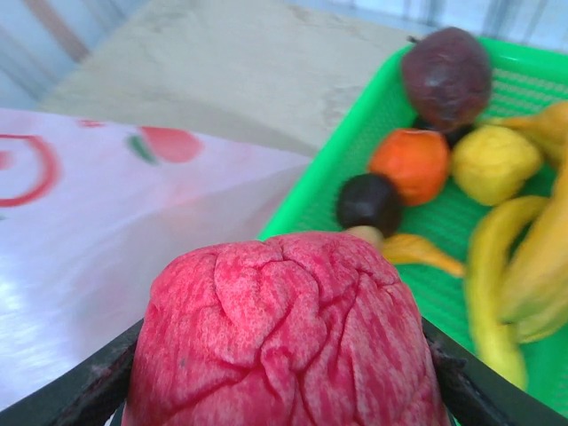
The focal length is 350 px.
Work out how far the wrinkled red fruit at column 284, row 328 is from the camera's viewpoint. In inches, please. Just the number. 2.7
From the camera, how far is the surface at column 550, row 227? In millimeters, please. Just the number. 229
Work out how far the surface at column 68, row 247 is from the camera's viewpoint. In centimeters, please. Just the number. 20.9
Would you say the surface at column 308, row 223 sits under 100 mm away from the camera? No.
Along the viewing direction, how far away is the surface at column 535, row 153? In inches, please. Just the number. 11.7
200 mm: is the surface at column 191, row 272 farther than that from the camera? No.
